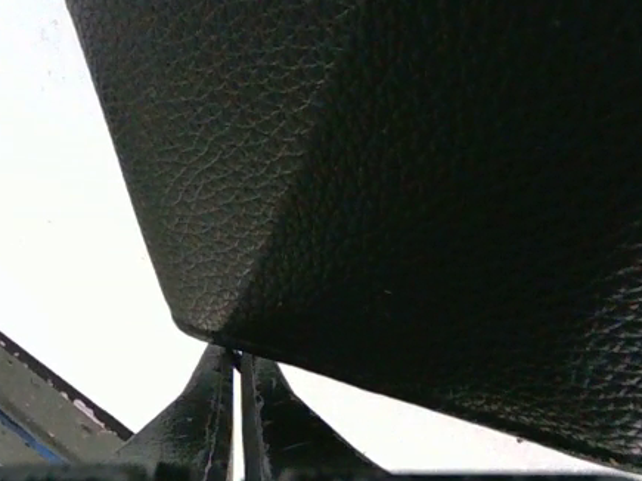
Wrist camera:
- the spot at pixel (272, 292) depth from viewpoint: 11.5 cm.
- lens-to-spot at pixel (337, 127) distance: 9.6 cm.
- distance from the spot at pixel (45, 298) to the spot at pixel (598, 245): 17.9 cm.
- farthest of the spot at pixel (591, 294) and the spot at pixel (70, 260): The spot at pixel (70, 260).
